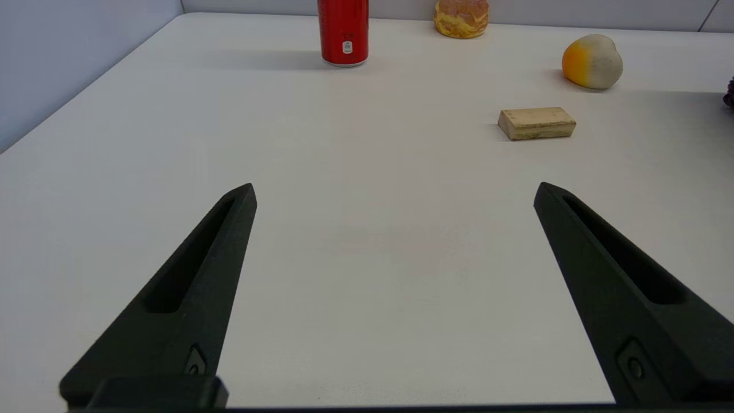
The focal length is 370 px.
Prompt: Which is closest to the camera between the small tan block and the red can? Answer in a sentence.
Response: Depth-wise, of the small tan block and the red can, the nearer is the small tan block.

Prompt: How far is the red can @ [343, 31] to the small tan block @ [537, 123], in centimetres? Answer in a sentence.
Response: The 3D distance between the red can and the small tan block comes to 23.2cm.

